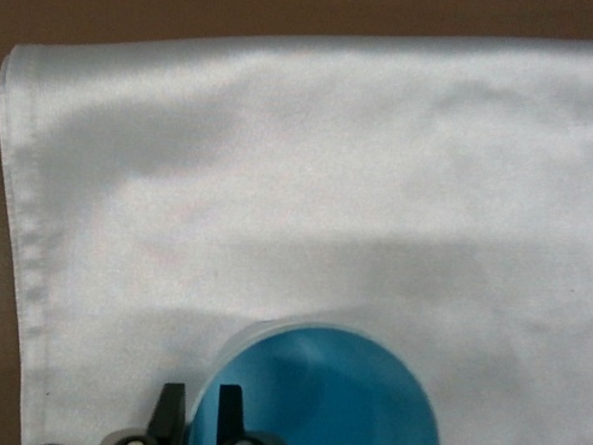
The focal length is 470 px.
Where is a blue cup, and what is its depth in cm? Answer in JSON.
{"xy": [324, 387], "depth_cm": 21.2}
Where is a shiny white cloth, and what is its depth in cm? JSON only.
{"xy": [401, 189], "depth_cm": 22.3}
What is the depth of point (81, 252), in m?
0.21
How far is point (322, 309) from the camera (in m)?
0.22
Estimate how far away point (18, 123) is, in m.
0.19
